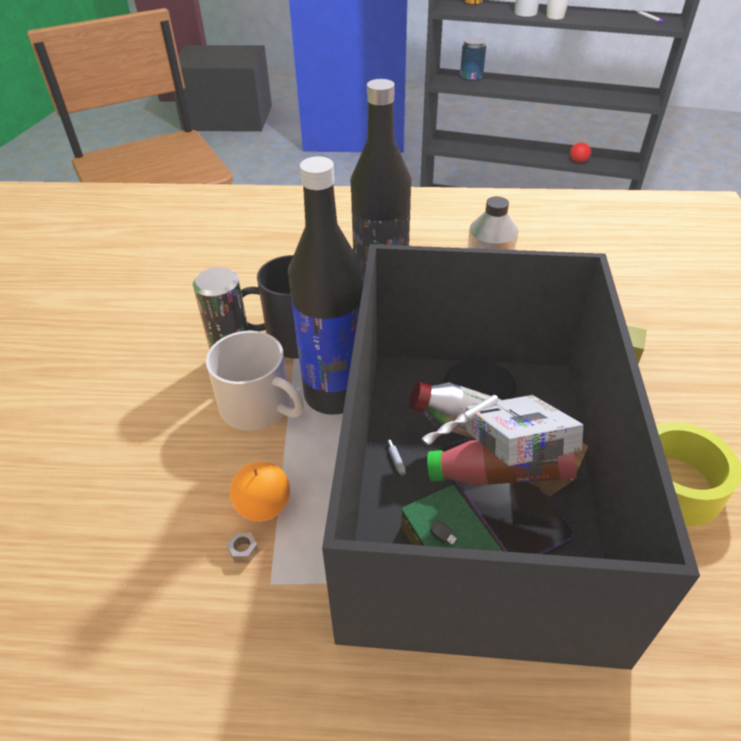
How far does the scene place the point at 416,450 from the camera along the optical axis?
2.379ft

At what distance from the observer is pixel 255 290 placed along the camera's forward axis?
79.5 cm

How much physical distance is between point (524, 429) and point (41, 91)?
374.5 cm

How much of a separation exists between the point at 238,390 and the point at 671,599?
1.500 ft

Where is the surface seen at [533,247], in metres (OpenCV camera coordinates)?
(0.257, -0.194, 1.009)

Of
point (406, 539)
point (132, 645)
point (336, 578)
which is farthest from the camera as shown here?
point (406, 539)

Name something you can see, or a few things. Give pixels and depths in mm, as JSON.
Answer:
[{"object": "bottle", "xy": [492, 469], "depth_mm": 612}, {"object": "nut", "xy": [239, 541], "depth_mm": 643}]

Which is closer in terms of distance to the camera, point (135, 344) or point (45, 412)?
point (45, 412)

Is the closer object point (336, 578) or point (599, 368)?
point (336, 578)

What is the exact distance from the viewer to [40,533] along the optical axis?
0.66 metres

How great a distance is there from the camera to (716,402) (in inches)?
30.45

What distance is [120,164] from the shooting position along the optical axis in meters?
2.11

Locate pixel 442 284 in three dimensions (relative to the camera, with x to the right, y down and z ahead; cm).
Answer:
(8.4, -9.9, 74.4)

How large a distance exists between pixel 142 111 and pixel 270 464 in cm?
342.8

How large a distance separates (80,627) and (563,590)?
1.418ft

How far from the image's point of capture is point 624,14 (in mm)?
2182

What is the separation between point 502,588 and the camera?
474 millimetres

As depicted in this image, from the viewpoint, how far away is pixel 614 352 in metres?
0.63
